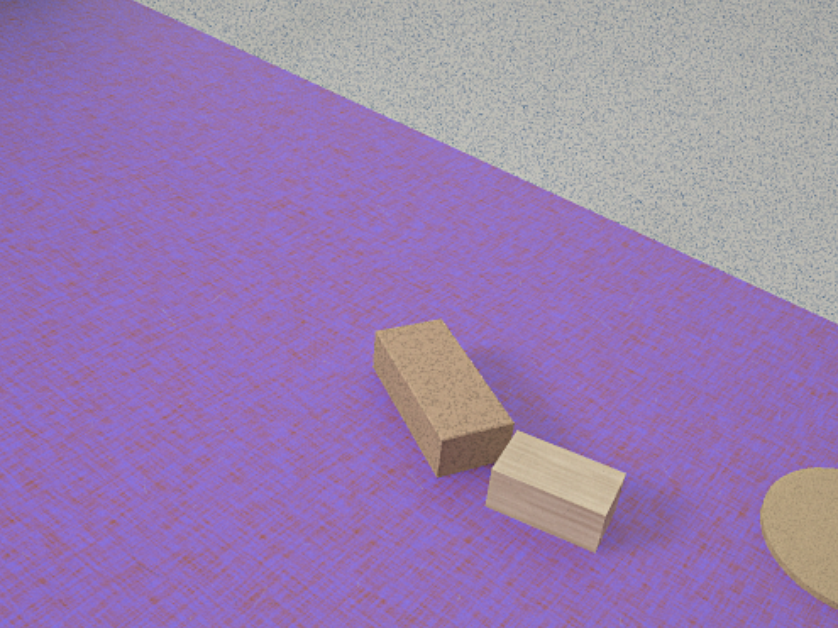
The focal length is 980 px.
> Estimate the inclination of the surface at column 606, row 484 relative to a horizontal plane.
~1°
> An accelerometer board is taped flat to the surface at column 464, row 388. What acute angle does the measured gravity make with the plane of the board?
~90°
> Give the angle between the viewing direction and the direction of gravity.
~54°
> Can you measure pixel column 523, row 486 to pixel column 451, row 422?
~0.052 metres
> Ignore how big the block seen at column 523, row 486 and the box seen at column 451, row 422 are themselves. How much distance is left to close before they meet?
~0.005 metres
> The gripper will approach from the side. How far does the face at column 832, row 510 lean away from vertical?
~90°
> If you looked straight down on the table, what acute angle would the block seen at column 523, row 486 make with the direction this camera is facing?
~66°
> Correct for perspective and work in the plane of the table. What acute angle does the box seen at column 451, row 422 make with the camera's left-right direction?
~67°
